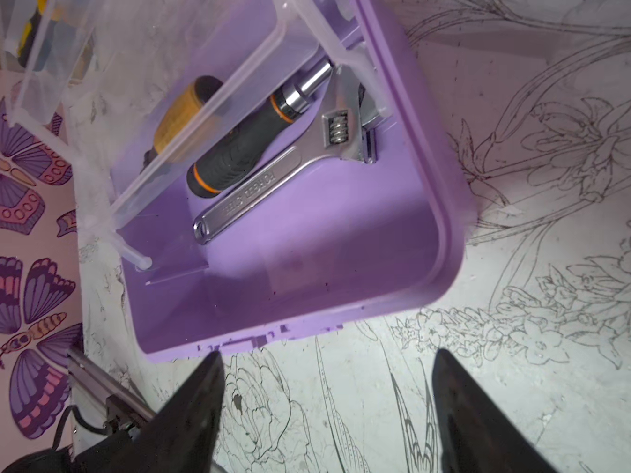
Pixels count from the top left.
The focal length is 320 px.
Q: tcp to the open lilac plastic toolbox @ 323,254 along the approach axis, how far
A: 12.1cm
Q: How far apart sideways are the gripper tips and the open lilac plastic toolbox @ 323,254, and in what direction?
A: Left: 0.4cm
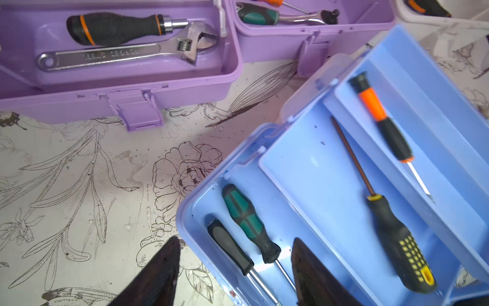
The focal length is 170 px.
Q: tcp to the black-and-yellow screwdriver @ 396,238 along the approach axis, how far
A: 5.4cm
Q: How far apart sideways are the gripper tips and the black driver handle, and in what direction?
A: Left: 16.3cm
